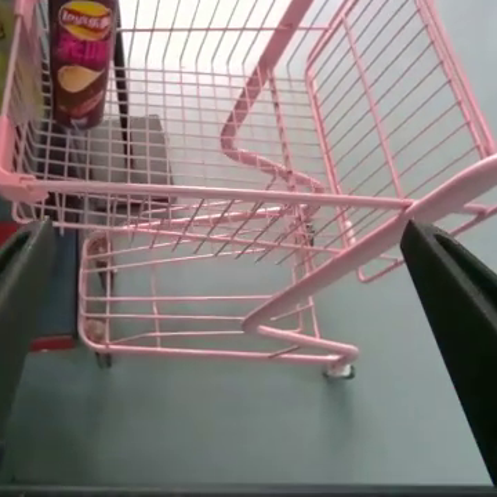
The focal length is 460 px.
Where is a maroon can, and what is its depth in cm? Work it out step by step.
Location: (75, 54)
Edge pixels: (50, 64), (109, 64)
Span in pixels = 109 − 50 = 59 px
Physical span ≈ 6.4 cm
Distance from the camera = focal length × physical span / span in pixels = 460 × 6.4 / 59 = 49.9 cm
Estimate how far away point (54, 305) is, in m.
0.967
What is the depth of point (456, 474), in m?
1.045
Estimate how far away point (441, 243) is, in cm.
10.2
